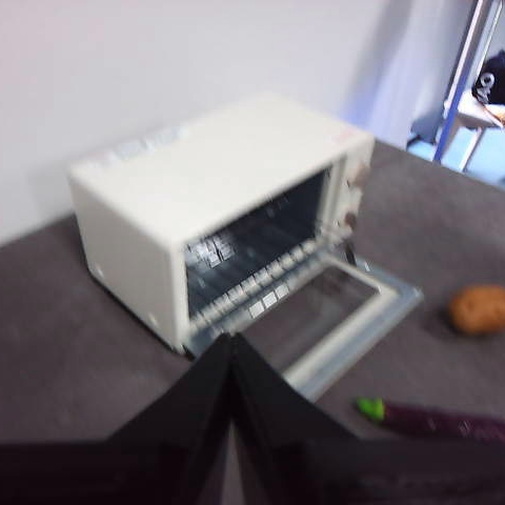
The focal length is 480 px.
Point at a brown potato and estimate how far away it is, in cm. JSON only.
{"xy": [485, 309], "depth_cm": 61.6}
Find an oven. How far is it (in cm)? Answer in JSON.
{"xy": [202, 179], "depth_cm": 55.9}
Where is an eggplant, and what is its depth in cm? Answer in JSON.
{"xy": [442, 422], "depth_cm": 51.5}
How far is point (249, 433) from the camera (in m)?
0.09
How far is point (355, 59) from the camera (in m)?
1.25
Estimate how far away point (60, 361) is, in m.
0.61
